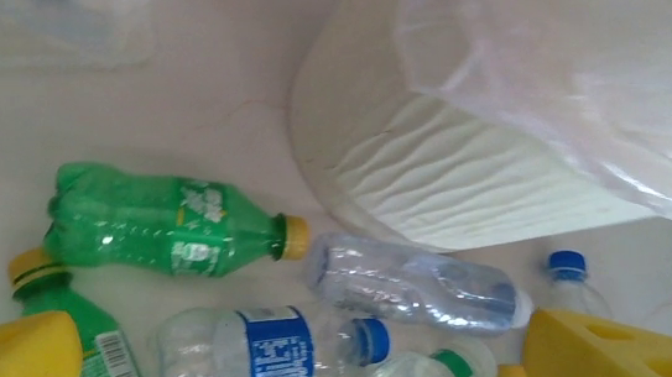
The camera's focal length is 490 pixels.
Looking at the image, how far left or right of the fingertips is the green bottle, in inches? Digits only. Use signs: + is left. 3.0
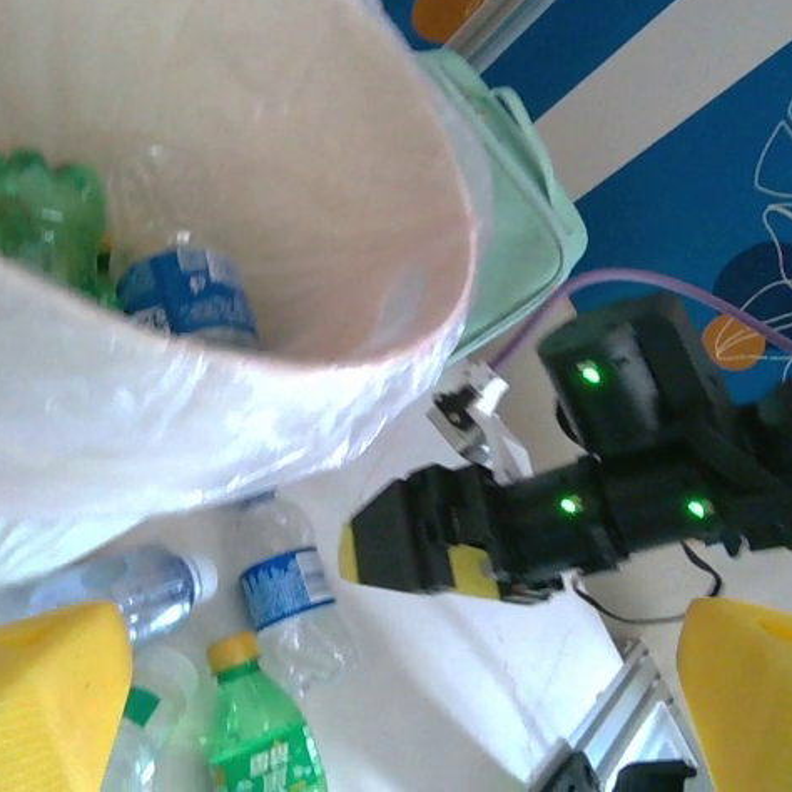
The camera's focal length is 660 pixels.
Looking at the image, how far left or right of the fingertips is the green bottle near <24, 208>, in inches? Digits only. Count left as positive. 6.6
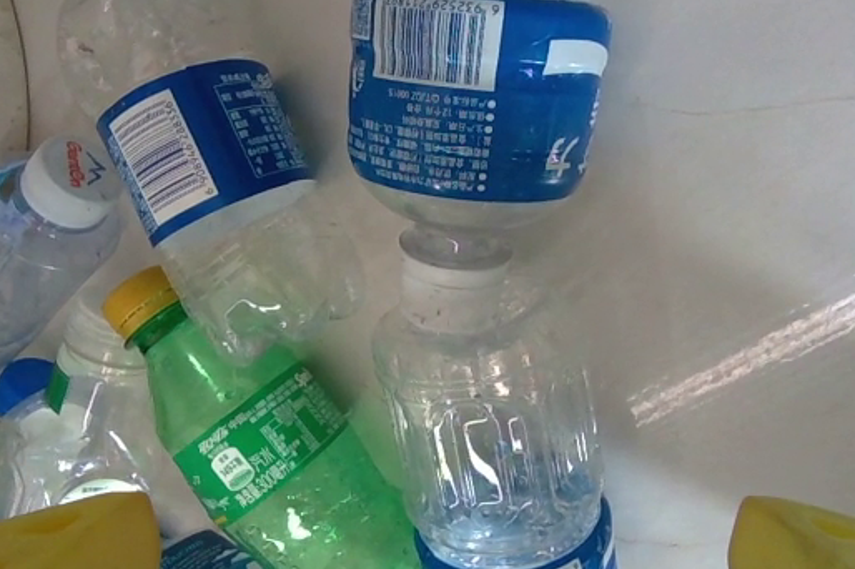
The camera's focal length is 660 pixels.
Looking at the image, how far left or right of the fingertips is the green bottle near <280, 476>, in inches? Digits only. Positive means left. 2.2
